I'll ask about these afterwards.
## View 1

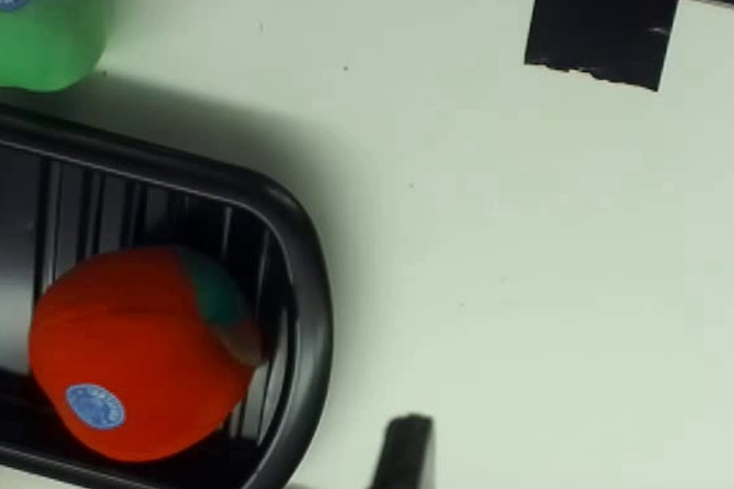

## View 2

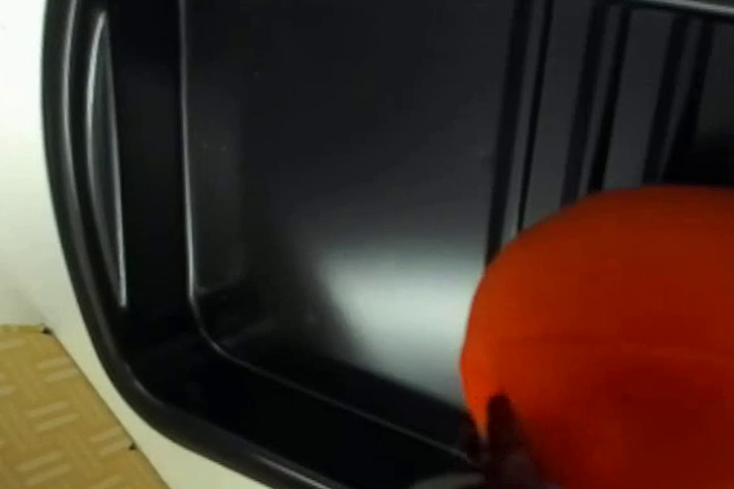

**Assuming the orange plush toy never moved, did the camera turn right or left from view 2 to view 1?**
right

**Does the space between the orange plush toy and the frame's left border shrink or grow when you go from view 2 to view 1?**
shrink

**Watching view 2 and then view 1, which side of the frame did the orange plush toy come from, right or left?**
right

